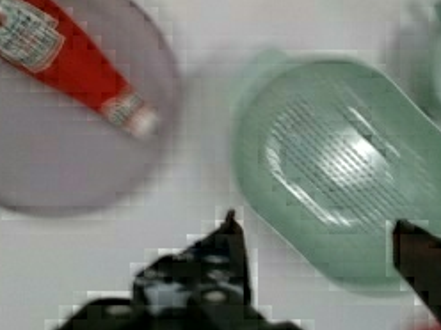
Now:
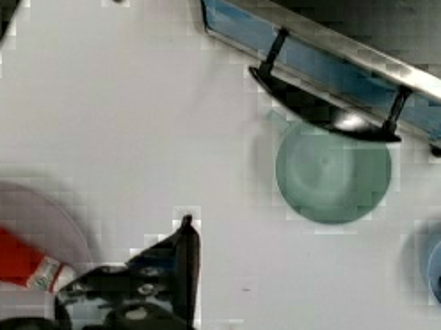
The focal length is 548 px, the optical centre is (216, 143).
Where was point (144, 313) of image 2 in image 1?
on the gripper
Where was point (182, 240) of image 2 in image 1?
on the gripper
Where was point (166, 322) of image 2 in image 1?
on the gripper
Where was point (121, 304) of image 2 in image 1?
on the gripper
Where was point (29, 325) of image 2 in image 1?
on the gripper
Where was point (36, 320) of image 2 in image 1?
on the gripper
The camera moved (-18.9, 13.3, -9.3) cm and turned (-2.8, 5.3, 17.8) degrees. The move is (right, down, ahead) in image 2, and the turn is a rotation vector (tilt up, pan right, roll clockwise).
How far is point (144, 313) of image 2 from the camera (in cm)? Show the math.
Same point in image 1: it moves with the camera, so can't triangulate
Estimated depth ~ 10.3 cm
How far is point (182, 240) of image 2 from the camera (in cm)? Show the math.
Same point in image 1: it moves with the camera, so can't triangulate
Estimated depth ~ 14.3 cm
